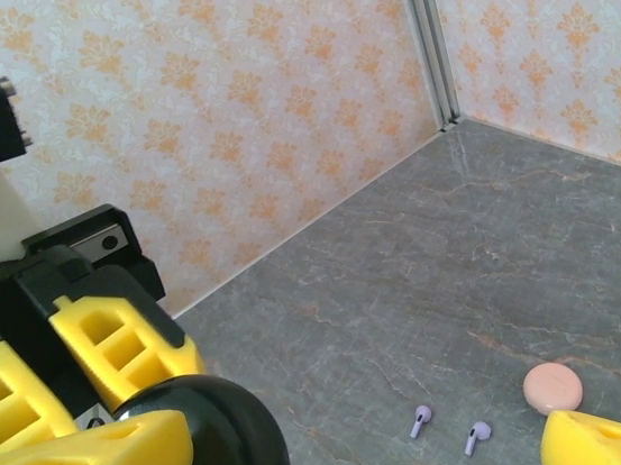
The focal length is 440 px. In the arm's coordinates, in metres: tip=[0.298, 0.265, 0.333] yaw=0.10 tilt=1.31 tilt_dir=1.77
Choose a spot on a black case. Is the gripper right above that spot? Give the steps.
Black case: pixel (215, 461)
Spot straight below the gripper: below the picture
Gap right in the picture ≈ -0.037 m
Gap up in the picture ≈ -0.001 m
Picture right, in the arm's axes = (cos(yaw), sin(yaw)) = (cos(0.10), sin(0.10)) = (0.995, 0.100)
Picture up, in the arm's axes = (-sin(yaw), cos(yaw)) = (-0.100, 0.995)
Move = gap right * picture right + gap up * picture up = -0.037 * (0.995, 0.100) + (-0.001) * (-0.100, 0.995) = (-0.037, -0.005) m
New position = tip + move = (0.298, 0.265) + (-0.037, -0.005) = (0.261, 0.260) m
Length of the move = sqrt((-0.037)^2 + (-0.005)^2) = 0.037 m
Lined up (within 0.02 m)? 0.037 >= 0.02, so no
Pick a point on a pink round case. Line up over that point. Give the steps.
Pink round case: pixel (553, 386)
Spot straight below the gripper: below the picture
Gap right in the picture ≈ 0.071 m
Gap up in the picture ≈ 0.171 m
Picture right, in the arm's axes = (cos(yaw), sin(yaw)) = (cos(0.10), sin(0.10)) = (0.995, 0.100)
Picture up, in the arm's axes = (-sin(yaw), cos(yaw)) = (-0.100, 0.995)
Move = gap right * picture right + gap up * picture up = 0.071 * (0.995, 0.100) + 0.171 * (-0.100, 0.995) = (0.054, 0.177) m
New position = tip + move = (0.298, 0.265) + (0.054, 0.177) = (0.352, 0.442) m
Length of the move = sqrt(0.054^2 + 0.177^2) = 0.185 m
Already lined up (within 0.02 m)? 0.185 >= 0.02, so no
